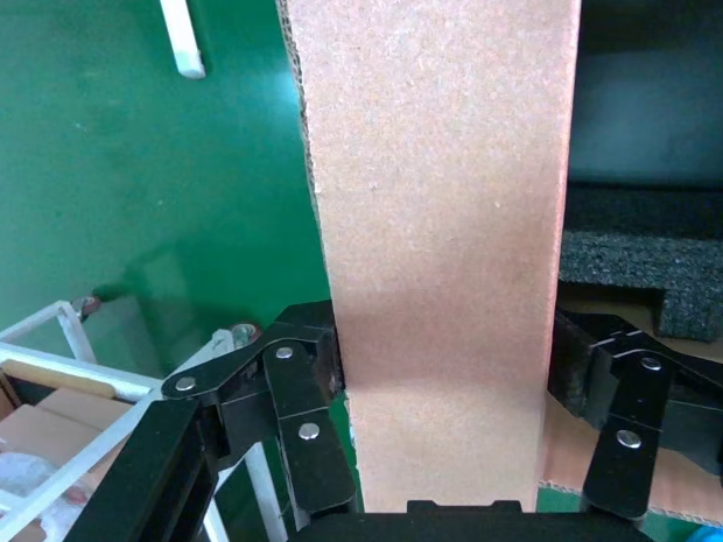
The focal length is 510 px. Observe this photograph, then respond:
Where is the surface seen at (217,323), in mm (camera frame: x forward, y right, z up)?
(2079, -573, -211)

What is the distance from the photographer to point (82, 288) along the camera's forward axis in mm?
2350

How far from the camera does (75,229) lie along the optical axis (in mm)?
2163

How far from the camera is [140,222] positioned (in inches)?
77.62

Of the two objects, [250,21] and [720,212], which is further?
[250,21]

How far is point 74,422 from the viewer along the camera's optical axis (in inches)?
53.03

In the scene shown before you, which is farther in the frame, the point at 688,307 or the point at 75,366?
the point at 75,366

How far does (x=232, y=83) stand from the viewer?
151.6 cm

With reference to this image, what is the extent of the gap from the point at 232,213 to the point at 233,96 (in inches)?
15.67

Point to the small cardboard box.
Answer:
(441,223)

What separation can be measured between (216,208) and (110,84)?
0.515 m

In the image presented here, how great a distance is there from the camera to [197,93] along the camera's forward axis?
1.587 metres

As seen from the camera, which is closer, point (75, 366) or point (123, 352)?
point (75, 366)

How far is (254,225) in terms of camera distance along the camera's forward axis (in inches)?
68.50

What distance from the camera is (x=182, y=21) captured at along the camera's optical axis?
1.502m

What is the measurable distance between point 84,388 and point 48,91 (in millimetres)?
1073

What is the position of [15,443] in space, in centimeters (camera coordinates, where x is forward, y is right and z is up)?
(128.6, -84.1, -42.2)

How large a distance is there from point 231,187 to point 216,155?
10.9cm
